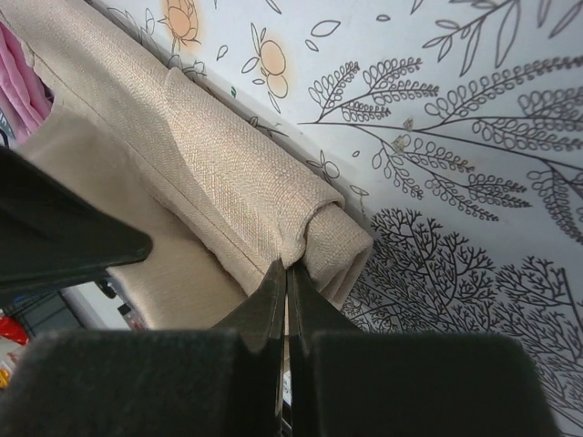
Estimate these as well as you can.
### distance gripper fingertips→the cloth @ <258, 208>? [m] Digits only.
0.038

